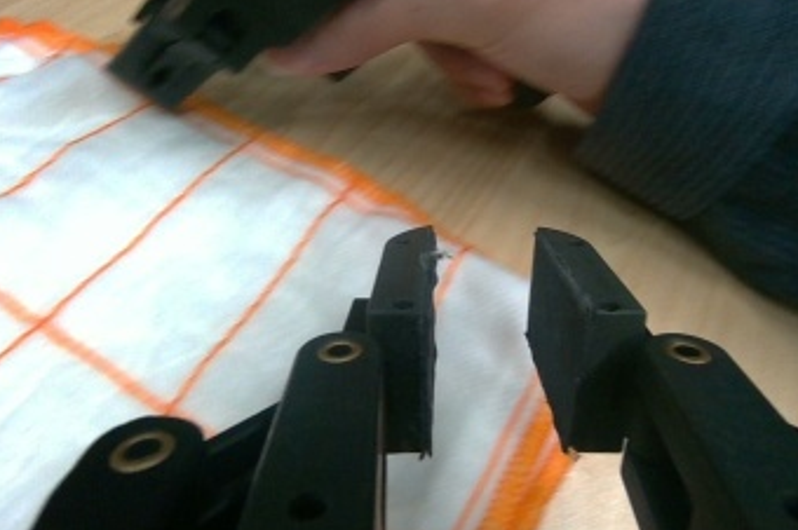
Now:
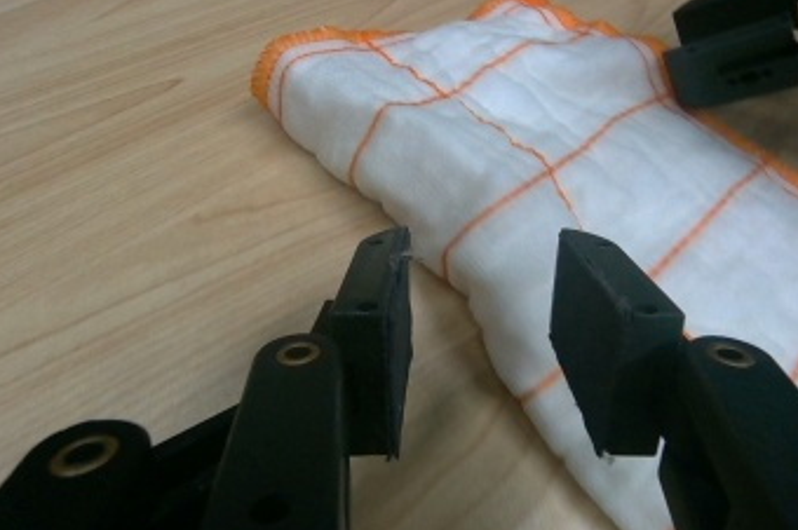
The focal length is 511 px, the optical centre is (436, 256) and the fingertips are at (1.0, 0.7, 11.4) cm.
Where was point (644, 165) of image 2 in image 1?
[86, 185]
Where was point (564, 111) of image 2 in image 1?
[7, 151]
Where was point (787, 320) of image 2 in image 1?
[211, 304]
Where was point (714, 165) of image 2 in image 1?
[182, 161]
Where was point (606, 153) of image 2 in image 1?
[47, 184]
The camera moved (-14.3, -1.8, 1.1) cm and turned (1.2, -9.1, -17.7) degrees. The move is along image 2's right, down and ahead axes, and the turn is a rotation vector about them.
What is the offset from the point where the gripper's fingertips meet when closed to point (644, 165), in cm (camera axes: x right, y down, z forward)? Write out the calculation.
Match in image 1: (86, 185)
Lens distortion: small
Without the rotation = (86, 185) rotated by (-1.2, 9.1, 17.7) degrees = (226, 119)
Parallax in x = 226 − 644 = -418 px
Pixels from centre = 226 − 436 = -210 px
Depth = (focal length × move right − pixels from centre × move ahead) ÷ parallax = (511 × (-14.3) − (-210) × 1.1) ÷ (-418) = (-7307.3 − (-231)) ÷ (-418) = -7076.3 ÷ (-418) = 16.9 cm
Right of the camera = (x − centre x) × depth ÷ focal length = (644 − 436) × 16.9 ÷ 511 = 6.9 cm
Down from the camera = (y − centre y) × depth ÷ focal length = (165 − 256) × 16.9 ÷ 511 = -3.0 cm
Offset = (right, down, depth) − fingertips = (6.9, -3.0, 16.9) − (1.0, 0.7, 11.4) = (5.9, -3.7, 5.5) cm
Between the fingers? no
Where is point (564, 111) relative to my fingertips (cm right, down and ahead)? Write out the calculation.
Match in image 1: (7, 151)
Lens distortion: small
Without the rotation = (7, 151) rotated by (-1.2, 9.1, 17.7) degrees = (174, 72)
Parallax in x = 174 − 564 = -390 px
Pixels from centre = 174 − 436 = -262 px
Depth = (focal length × move right − pixels from centre × move ahead) ÷ parallax = (511 × (-14.3) − (-262) × 1.1) ÷ (-390) = (-7307.3 − (-288.2)) ÷ (-390) = -7019.1 ÷ (-390) = 18.0 cm
Right of the camera = (x − centre x) × depth ÷ focal length = (564 − 436) × 18.0 ÷ 511 = 4.5 cm
Down from the camera = (y − centre y) × depth ÷ focal length = (111 − 256) × 18.0 ÷ 511 = -5.1 cm
Offset = (right, down, depth) − fingertips = (4.5, -5.1, 18.0) − (1.0, 0.7, 11.4) = (3.5, -5.8, 6.6) cm
Between the fingers? no
